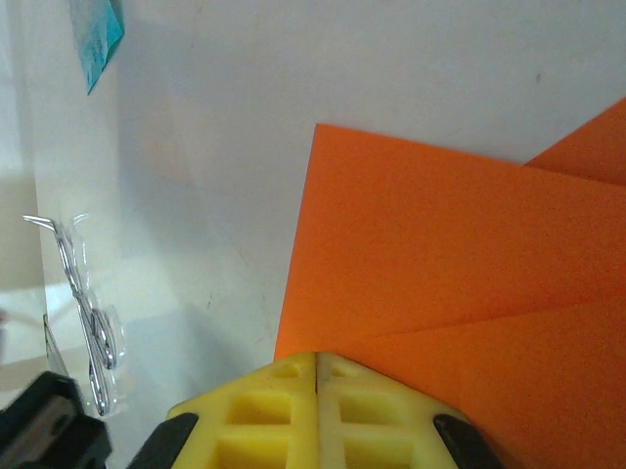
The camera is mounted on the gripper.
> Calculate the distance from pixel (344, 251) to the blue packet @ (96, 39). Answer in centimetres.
22.7 cm
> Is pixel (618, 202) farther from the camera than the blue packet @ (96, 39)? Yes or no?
no
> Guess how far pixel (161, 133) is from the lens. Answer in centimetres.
17.1 cm
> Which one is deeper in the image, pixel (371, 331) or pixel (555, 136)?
pixel (371, 331)
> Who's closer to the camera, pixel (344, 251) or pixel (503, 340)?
pixel (503, 340)
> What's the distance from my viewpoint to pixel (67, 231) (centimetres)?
39.7 cm
